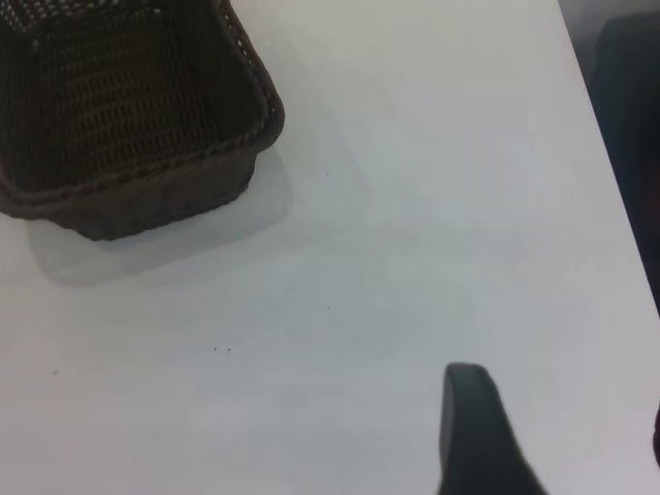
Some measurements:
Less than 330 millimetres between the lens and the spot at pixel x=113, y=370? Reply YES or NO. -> NO
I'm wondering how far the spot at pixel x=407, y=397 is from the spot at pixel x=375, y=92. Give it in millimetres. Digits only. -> 292
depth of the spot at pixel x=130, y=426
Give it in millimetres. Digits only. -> 416
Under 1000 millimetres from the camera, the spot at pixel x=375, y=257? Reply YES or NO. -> YES
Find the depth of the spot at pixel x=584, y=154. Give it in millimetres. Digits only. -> 560
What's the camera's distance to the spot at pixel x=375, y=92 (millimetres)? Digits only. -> 586
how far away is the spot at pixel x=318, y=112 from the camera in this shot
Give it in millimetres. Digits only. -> 569
